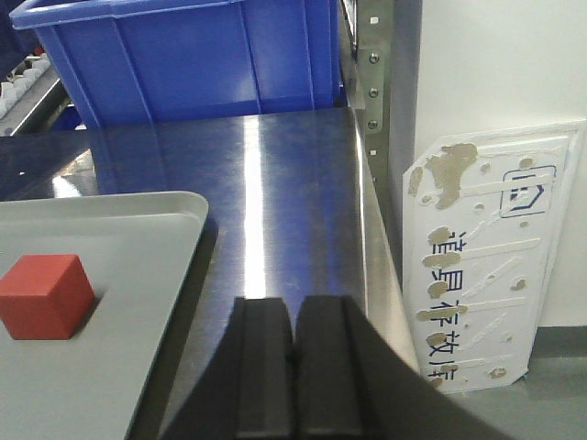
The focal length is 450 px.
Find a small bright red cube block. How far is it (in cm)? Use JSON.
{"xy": [46, 291], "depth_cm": 24.4}
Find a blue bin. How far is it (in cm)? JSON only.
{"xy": [135, 61], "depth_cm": 50.6}
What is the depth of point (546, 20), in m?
0.677
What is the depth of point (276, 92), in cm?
52.8
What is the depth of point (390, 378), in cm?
8.2
